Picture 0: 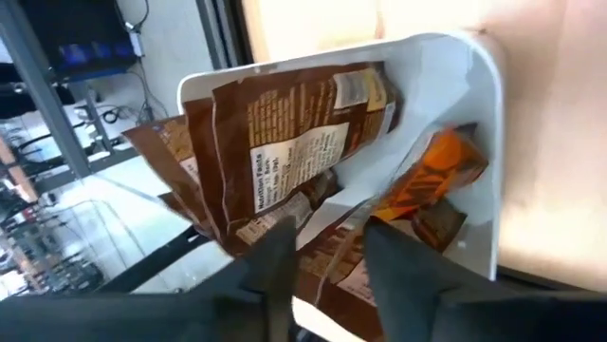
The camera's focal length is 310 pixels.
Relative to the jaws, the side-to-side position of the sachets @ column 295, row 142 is 1.6 centimeters to the left.
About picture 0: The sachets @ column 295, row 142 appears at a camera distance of 15.8 centimeters.
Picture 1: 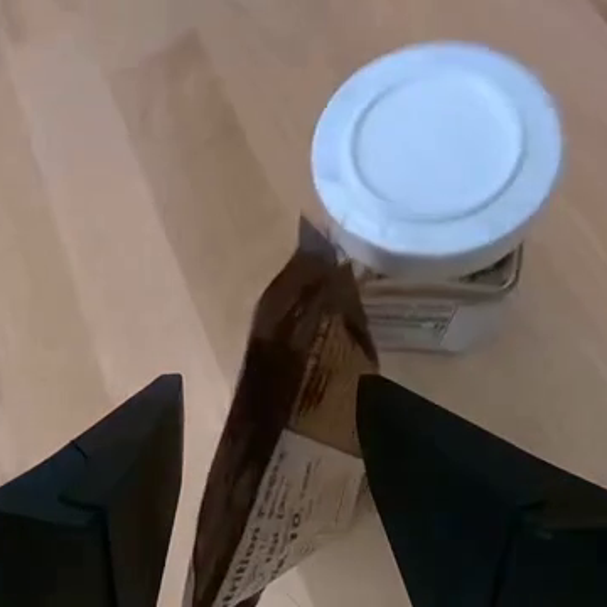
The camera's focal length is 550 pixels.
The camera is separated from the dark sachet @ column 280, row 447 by 9.6 centimeters.
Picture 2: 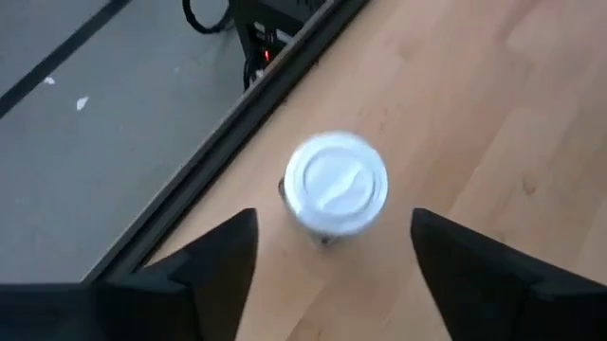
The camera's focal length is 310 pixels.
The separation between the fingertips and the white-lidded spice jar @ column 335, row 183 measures 2.5 centimeters.
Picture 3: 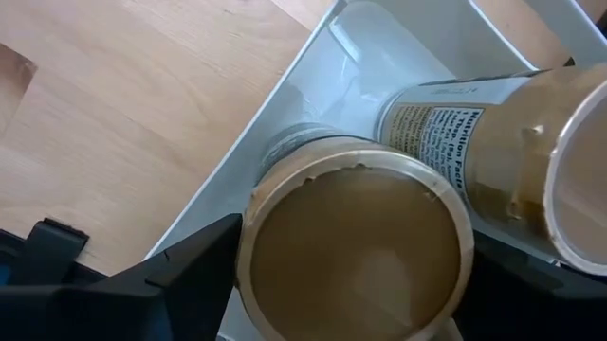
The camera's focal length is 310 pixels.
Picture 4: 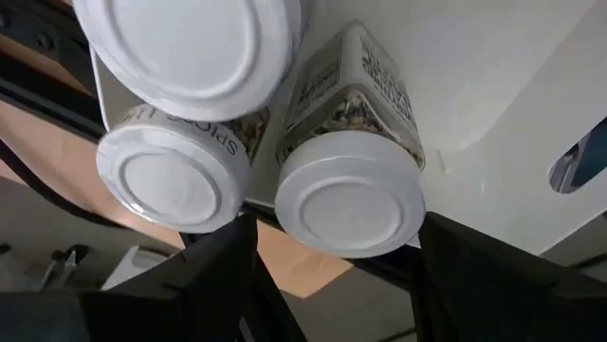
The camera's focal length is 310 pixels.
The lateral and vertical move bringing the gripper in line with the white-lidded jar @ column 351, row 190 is 0.3 centimeters to the right and 2.2 centimeters up.
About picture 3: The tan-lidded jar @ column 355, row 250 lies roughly 3.2 centimeters from the fingertips.
